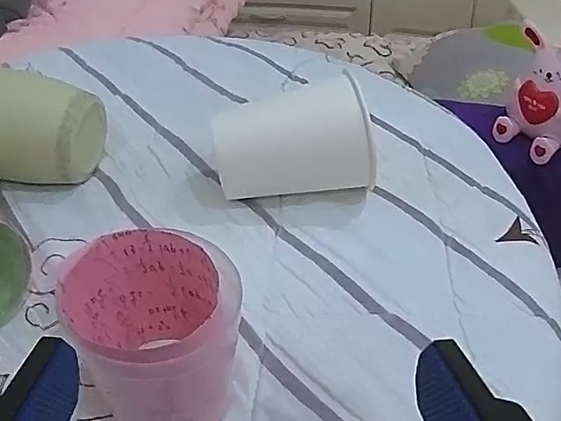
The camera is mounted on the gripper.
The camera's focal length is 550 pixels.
Is the left half of the image free of the pink translucent cup at [149, 304]? -> no
For a vector drawn from the pink translucent cup at [149, 304] to the white paper cup at [296, 141] in image coordinates, does its horizontal component point right or left? -> right
